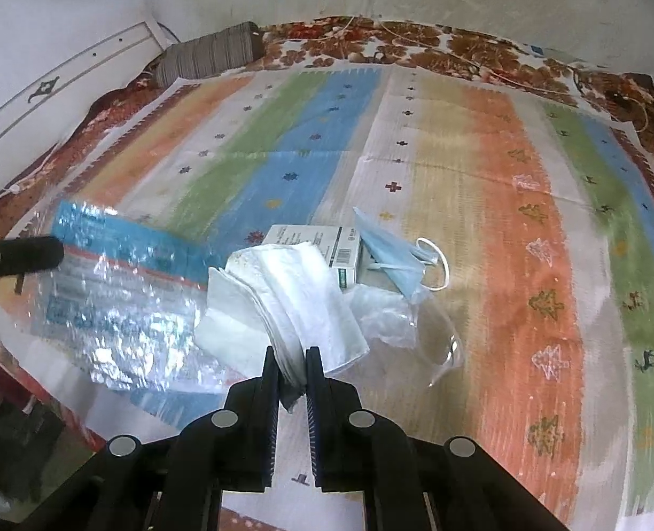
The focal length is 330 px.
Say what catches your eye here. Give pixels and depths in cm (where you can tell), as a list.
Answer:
- folded white tissue (294, 295): 13.3 cm
- clear plastic bag (406, 319)
- wrapper (123, 282): 15.2 cm

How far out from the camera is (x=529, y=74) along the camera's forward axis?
65.0 centimetres

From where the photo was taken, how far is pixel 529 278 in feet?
0.990

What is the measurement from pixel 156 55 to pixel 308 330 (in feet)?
4.919

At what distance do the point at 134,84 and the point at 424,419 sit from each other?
128.3 cm

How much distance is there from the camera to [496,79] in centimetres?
66.2

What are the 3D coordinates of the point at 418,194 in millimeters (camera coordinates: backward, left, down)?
(-394, -115, -88)

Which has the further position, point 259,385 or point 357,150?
point 357,150

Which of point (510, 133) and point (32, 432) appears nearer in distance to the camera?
point (510, 133)

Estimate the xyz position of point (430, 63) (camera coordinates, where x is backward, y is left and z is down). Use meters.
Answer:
(-0.708, -0.283, -0.521)

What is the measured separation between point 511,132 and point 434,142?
17.4 cm

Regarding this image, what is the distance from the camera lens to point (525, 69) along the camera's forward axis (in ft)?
2.163

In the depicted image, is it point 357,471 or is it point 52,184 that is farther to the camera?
point 52,184

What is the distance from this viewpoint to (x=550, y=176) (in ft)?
1.338

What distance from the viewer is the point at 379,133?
1.627ft

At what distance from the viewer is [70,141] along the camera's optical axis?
2.287 ft

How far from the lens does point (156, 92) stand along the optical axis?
0.838m

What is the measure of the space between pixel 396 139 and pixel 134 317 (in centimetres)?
45.0
